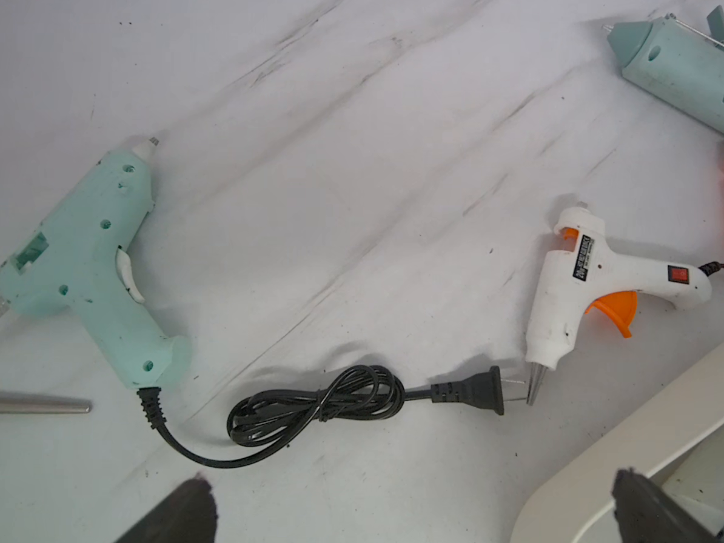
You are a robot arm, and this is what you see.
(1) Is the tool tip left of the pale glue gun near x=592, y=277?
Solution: Yes.
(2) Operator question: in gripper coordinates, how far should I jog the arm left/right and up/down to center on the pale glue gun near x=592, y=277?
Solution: 123 millimeters right and 39 millimeters down.
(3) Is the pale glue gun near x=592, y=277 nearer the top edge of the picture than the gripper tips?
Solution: Yes.
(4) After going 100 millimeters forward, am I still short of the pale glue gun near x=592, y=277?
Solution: Yes.
